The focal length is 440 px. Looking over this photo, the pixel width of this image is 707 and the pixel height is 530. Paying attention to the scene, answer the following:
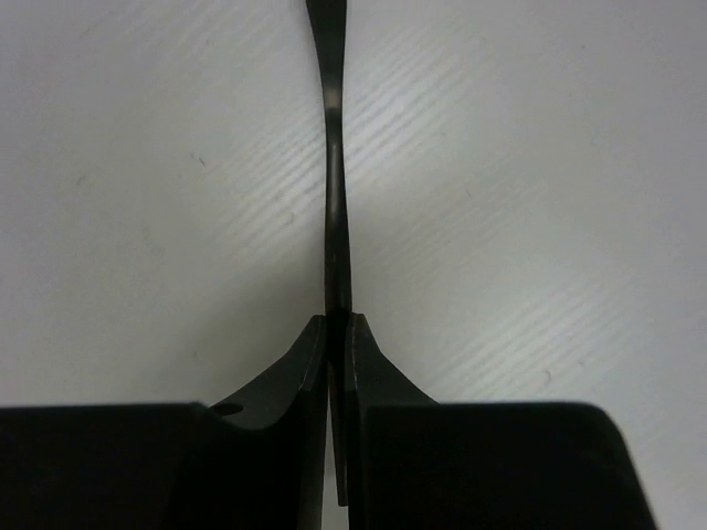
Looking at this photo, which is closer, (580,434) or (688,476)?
(580,434)

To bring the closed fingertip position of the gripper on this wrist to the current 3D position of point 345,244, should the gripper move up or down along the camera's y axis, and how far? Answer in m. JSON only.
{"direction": "up", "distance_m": 0.028}

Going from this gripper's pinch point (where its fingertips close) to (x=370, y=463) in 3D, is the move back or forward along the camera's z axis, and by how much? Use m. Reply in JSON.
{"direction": "back", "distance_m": 0.118}

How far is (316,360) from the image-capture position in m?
0.102

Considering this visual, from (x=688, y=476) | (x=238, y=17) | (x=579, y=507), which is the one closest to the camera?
(x=579, y=507)

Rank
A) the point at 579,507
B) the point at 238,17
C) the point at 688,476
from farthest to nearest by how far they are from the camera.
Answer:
1. the point at 688,476
2. the point at 238,17
3. the point at 579,507

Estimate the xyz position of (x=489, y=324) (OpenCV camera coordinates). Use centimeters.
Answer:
(5.2, 2.2, 16.8)

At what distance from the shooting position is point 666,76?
162mm

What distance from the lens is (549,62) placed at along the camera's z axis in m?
0.158

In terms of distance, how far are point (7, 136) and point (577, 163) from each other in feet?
0.674

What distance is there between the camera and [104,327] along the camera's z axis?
0.160 metres

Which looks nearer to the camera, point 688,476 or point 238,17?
point 238,17

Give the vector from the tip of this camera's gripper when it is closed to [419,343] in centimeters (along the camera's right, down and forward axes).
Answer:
(3.0, 1.0, 1.8)

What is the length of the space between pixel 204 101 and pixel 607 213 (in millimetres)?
155

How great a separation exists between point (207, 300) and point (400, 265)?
2.87 inches

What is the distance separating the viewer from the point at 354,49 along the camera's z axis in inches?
6.07

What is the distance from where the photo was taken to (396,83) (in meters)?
0.157

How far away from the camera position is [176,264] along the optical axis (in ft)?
0.522

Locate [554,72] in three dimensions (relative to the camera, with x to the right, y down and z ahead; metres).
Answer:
(0.073, -0.072, 0.158)

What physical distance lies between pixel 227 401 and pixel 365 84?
122 mm

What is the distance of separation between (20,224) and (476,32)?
17.8cm

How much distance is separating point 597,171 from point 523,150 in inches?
1.19

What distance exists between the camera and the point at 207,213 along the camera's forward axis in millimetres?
158

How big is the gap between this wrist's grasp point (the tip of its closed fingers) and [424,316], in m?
0.036

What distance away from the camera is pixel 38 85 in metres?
0.150

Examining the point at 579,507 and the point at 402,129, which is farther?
the point at 402,129

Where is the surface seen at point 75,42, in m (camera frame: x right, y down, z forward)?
(-0.097, -0.078, 0.149)
